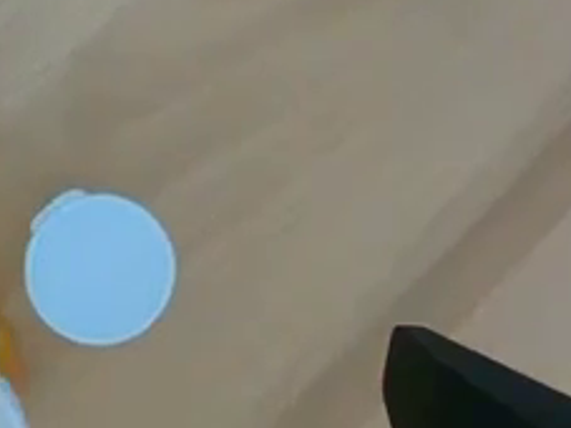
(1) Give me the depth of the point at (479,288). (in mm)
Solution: 279
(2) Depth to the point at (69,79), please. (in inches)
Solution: 7.6
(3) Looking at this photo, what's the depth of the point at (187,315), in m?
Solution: 0.206
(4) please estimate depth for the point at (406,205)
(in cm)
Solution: 22.1
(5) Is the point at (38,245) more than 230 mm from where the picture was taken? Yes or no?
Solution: No.
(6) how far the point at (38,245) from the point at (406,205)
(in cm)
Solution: 11.2
